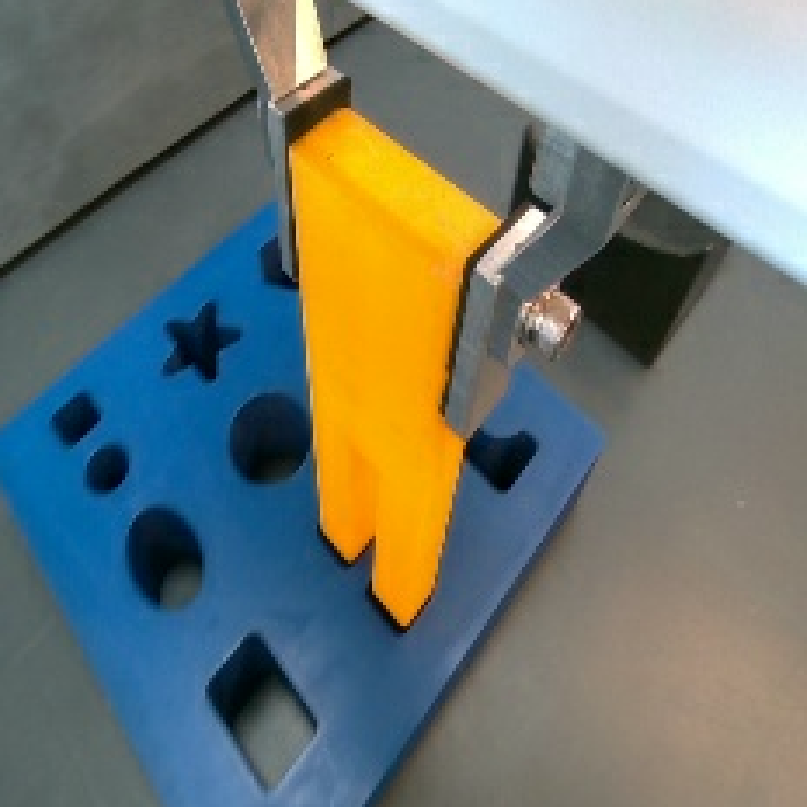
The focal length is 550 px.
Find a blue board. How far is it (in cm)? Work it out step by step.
Position in the image: (179, 446)
Edge pixels: (39, 401), (453, 677)
Size in pixels = sqrt((453 - 39)^2 + (677 - 401)^2) = 498 px
Actual size ≈ 23.5 cm
Distance from the camera = focal length * actual size / size in pixels = 550 * 23.5 / 498 = 26.0 cm
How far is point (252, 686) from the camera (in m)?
0.265
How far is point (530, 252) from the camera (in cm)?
10.3
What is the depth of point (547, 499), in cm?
25.4
